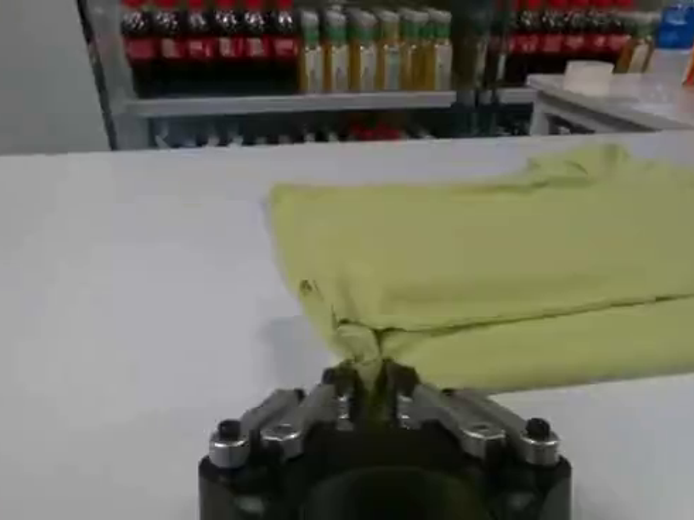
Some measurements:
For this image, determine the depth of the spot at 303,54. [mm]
1229mm.
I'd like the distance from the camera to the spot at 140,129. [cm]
125.4cm.
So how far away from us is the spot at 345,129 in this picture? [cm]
135.2cm.
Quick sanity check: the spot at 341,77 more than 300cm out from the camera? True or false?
False.
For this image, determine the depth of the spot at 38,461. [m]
0.182m.
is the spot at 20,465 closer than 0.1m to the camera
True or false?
False.
